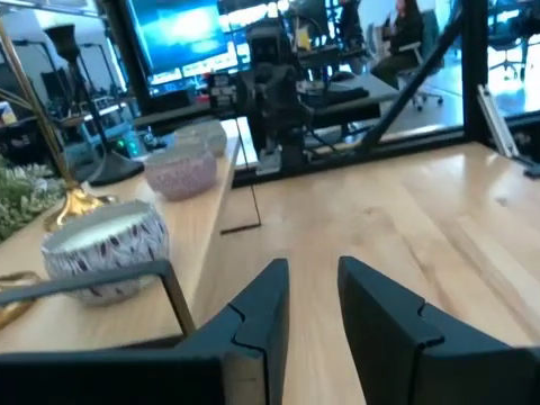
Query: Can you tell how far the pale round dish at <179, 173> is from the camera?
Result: Around 30.1 cm.
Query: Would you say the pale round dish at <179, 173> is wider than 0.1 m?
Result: Nope.
